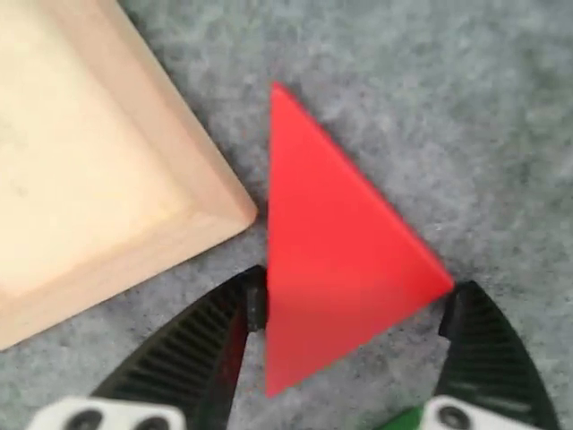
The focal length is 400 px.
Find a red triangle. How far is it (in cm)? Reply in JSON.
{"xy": [351, 270], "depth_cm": 10.7}
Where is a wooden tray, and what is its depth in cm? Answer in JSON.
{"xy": [118, 188], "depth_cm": 10.5}
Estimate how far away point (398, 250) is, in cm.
10.4
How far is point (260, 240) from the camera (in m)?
0.11
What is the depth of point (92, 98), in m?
0.09
